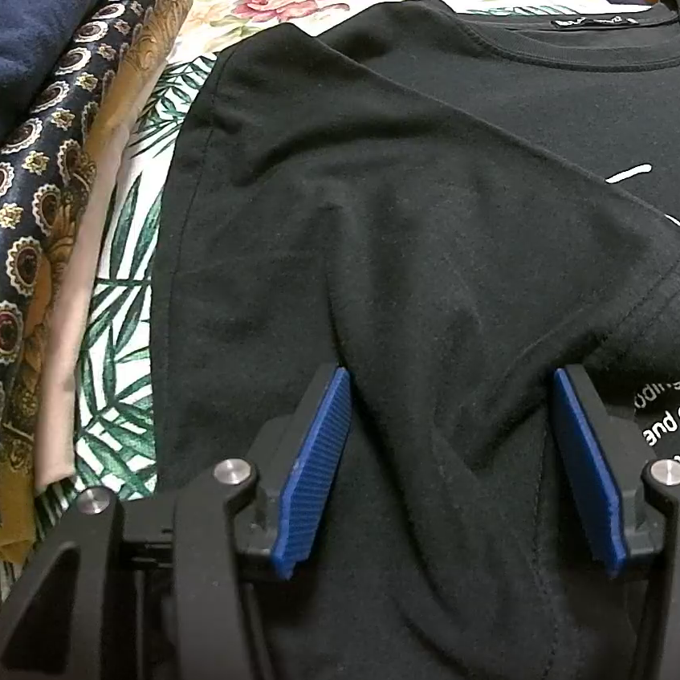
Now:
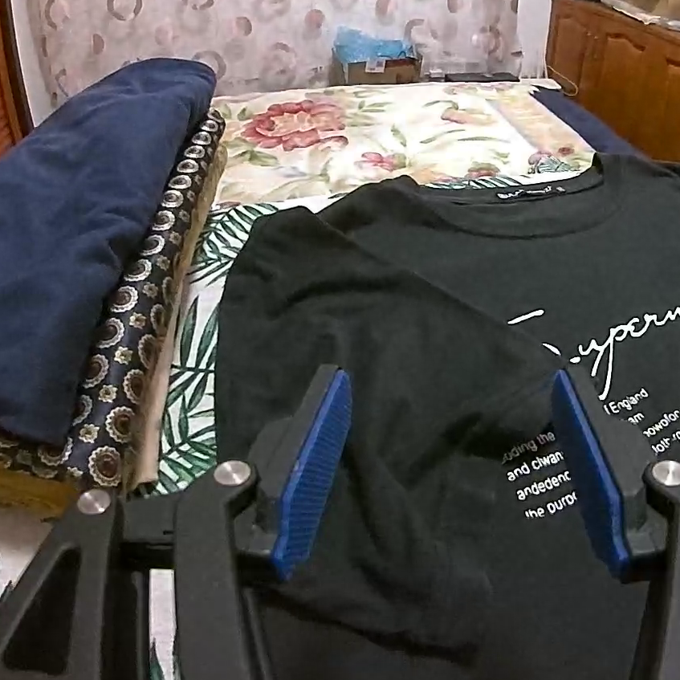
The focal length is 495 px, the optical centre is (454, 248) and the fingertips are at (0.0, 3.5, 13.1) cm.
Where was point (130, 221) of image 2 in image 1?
[6, 60]
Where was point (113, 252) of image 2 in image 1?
out of view
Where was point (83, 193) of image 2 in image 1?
out of view
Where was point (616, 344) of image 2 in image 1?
out of view
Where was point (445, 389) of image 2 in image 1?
[528, 291]
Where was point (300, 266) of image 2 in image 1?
[284, 108]
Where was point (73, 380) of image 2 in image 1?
out of view
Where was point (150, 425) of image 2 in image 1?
[54, 385]
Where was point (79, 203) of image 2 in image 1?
out of view
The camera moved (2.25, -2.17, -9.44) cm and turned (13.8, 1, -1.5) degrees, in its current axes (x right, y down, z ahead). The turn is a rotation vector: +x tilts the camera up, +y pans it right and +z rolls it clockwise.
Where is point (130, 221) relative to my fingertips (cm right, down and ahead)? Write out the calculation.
Match in image 1: (6, 60)
Lens distortion: too large to triangulate
Depth ≈ 19.1 cm
Right of the camera ≈ -14.9 cm
Down from the camera ≈ -1.2 cm
From the fingertips = (right, down, depth) − fingertips = (-14.9, -1.2, 19.1) − (0.0, 3.5, 13.1) = (-14.9, -4.7, 6.0) cm
Would closing now pinch that exact spot? no
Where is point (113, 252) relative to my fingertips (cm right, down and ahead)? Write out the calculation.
Match in image 1: out of view, so can't triangulate
Depth ≈ 17.5 cm
Right of the camera ≈ -14.6 cm
Down from the camera ≈ 0.2 cm
From the fingertips = (right, down, depth) − fingertips = (-14.6, 0.2, 17.5) − (0.0, 3.5, 13.1) = (-14.6, -3.3, 4.4) cm
Would closing now pinch that exact spot? no
